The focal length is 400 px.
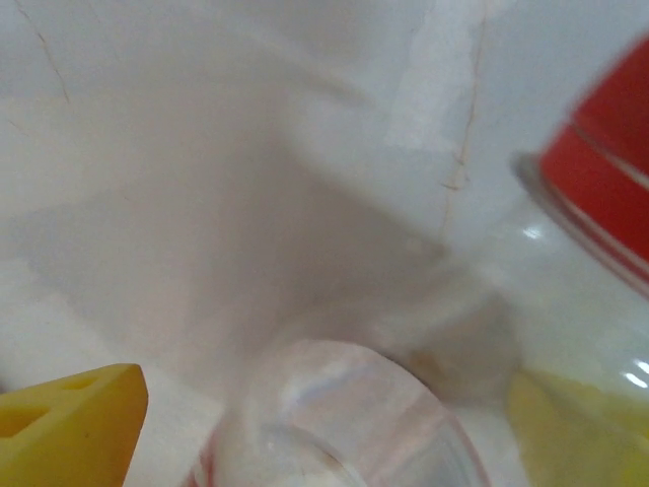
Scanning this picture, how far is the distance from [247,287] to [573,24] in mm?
97

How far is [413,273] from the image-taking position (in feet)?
0.308

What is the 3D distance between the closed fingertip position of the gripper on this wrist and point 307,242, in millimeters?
36

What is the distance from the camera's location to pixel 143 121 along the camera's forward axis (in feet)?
0.374

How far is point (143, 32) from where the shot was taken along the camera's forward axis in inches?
4.05

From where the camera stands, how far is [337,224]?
9.8 cm

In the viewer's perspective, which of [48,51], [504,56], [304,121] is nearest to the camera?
[504,56]

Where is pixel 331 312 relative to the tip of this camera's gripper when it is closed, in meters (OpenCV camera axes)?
(0.001, -0.015, 0.015)

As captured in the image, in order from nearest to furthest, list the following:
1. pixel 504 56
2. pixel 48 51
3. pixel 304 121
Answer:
pixel 504 56, pixel 304 121, pixel 48 51

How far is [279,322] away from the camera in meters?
0.119

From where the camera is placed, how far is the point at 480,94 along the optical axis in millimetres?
75

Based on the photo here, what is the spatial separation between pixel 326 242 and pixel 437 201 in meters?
0.030

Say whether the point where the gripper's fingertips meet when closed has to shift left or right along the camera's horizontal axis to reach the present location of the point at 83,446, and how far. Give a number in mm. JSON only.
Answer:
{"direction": "left", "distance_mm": 45}

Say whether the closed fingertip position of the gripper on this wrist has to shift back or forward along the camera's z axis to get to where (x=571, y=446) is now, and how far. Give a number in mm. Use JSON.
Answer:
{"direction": "back", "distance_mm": 21}

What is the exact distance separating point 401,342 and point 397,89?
6.1 centimetres

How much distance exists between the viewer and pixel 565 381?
8.1cm

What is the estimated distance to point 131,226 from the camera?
0.133 m

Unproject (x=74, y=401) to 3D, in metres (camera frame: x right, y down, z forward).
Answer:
(-0.046, 0.029, 0.073)

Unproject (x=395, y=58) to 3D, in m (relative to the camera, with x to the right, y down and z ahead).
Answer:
(0.015, -0.037, 0.079)

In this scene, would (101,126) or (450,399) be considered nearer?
(450,399)

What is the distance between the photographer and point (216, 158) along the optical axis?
0.107 m

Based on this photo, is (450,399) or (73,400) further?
(450,399)

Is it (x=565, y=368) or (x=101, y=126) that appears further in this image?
(x=101, y=126)

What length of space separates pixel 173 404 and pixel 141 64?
0.417ft

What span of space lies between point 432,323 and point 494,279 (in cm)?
1.9

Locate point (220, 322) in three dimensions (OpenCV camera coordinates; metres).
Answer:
(-0.033, 0.026, 0.130)

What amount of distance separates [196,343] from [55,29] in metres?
0.107
